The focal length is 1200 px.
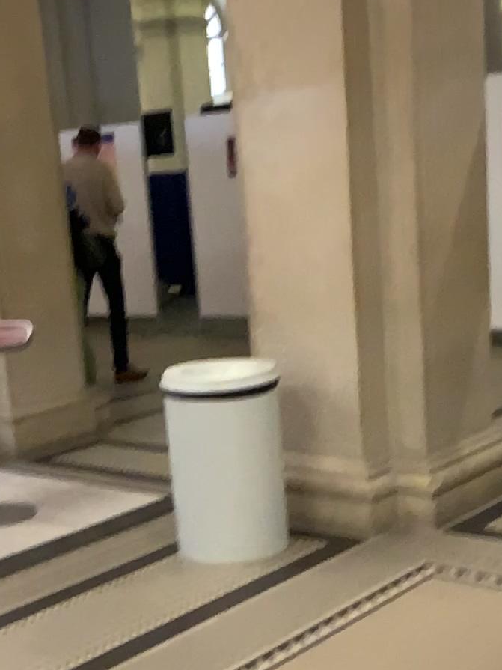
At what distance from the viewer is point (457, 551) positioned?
4.50m

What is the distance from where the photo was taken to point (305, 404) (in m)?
4.96

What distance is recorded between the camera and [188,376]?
15.0 ft

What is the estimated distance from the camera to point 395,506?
4.86m

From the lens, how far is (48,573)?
4.60 m

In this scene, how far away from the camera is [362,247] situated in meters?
4.72

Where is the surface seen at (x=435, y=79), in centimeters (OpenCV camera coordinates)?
(71, -98, 477)

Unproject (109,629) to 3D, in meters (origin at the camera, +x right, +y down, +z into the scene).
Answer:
(-0.48, 0.99, 3.97)

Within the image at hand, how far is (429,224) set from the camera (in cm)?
481

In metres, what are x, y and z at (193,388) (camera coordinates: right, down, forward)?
(-0.22, 0.20, 4.51)

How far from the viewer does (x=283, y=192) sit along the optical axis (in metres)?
4.81

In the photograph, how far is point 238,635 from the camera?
3.83 meters
